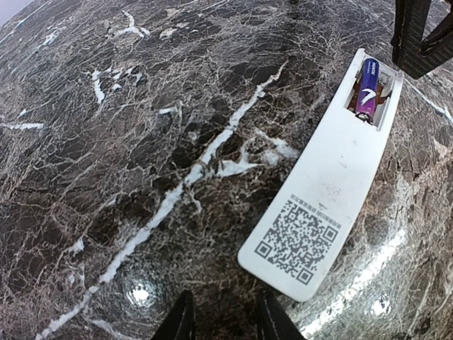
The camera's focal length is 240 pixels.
If rows were numbered upward starting from the bottom edge, which of the QR code or the purple battery at (x=365, y=108) would be in a higher-numbered row?
A: the purple battery
B: the QR code
Answer:
A
Suppose the image is rotated 180 degrees. Which of the purple battery at (x=365, y=108) or the QR code would end up nearer the top edge?
A: the purple battery
B: the QR code
Answer:
B
If the QR code swapped spots with whatever lies at the centre of the frame, would the centre item head right or left?
A: left
B: right
Answer:
B
